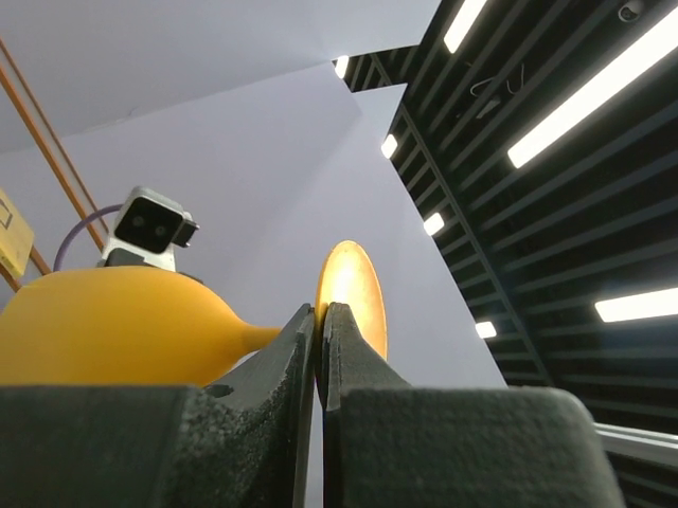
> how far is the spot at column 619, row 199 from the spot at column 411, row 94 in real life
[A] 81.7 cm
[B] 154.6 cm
B
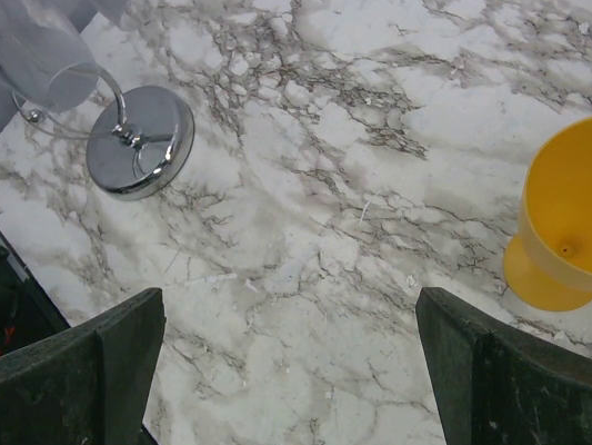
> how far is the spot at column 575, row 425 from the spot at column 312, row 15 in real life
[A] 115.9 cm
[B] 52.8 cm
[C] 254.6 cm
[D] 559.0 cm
B
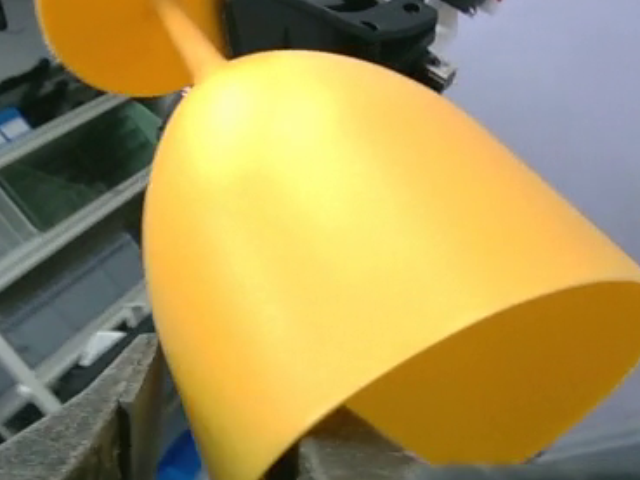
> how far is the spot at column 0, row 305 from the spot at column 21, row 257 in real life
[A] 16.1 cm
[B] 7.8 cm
A
